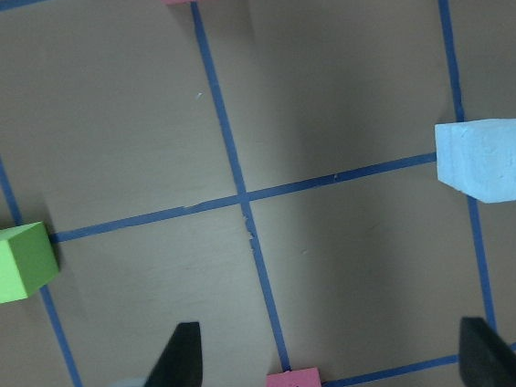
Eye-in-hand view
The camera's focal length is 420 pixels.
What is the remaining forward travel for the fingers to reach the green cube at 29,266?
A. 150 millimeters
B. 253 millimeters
B
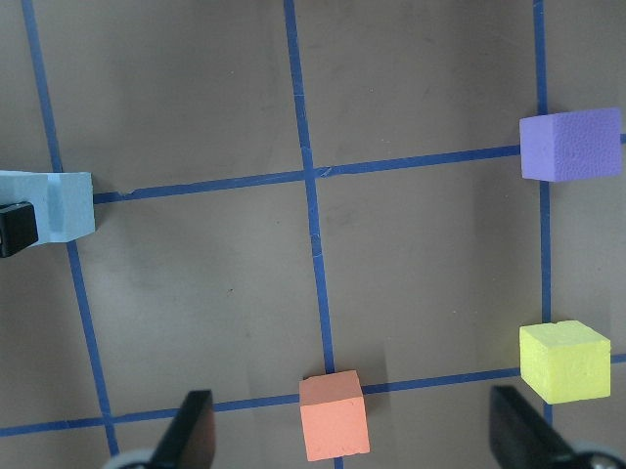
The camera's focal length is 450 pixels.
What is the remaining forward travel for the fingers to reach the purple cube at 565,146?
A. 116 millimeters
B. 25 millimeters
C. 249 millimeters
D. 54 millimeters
C
